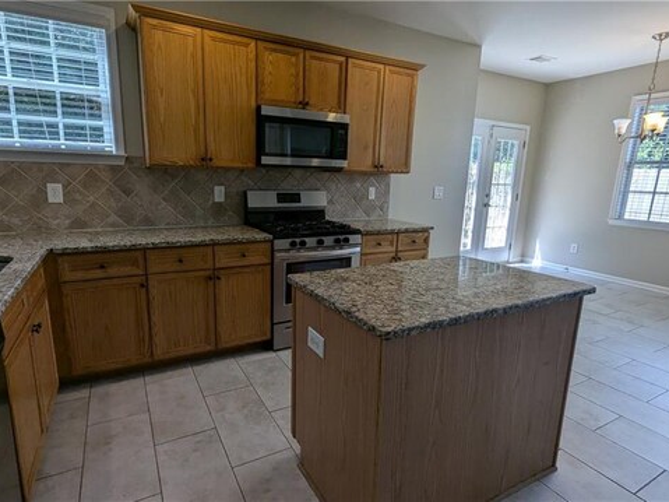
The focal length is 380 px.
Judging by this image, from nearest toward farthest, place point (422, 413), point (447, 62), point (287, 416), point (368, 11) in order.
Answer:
point (422, 413)
point (287, 416)
point (368, 11)
point (447, 62)

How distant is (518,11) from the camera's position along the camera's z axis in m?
3.33

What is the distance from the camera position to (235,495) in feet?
5.21

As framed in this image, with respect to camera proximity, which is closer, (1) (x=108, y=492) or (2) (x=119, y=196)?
(1) (x=108, y=492)

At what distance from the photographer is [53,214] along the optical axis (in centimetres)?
242

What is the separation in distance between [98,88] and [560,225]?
6.14 metres

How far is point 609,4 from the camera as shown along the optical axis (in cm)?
323

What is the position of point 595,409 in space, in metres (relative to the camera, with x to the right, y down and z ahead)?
(1.57, 0.96, 2.41)

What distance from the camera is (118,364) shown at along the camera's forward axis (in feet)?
7.58

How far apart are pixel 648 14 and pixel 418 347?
13.1 feet

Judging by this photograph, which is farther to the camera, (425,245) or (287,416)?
(425,245)

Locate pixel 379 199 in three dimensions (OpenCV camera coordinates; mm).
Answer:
(430, -515, 3805)

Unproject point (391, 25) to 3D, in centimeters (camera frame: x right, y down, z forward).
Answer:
(51, -207, 352)

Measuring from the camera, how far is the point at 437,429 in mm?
1365

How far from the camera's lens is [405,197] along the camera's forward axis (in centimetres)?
399

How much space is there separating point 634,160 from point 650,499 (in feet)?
15.5

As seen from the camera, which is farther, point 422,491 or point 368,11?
point 368,11

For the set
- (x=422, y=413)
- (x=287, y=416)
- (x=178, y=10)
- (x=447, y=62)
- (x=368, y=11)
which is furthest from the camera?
(x=447, y=62)

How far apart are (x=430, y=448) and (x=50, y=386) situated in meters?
1.88

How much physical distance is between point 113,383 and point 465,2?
152 inches

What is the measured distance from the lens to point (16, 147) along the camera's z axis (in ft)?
7.31

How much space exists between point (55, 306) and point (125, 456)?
968 millimetres

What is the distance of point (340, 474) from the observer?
57.0 inches
